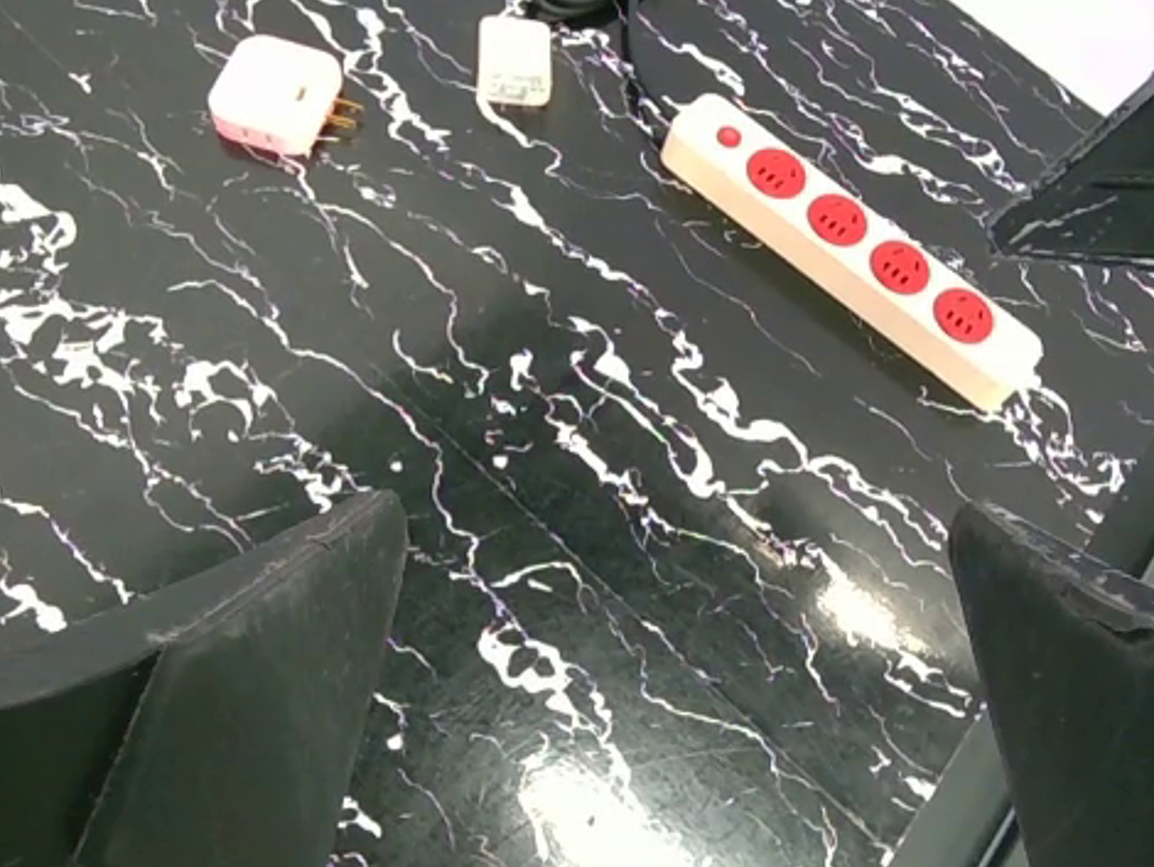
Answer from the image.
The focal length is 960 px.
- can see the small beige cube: Yes.
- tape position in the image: Tape not found.
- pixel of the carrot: No carrot in view.
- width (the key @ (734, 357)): Key not found.
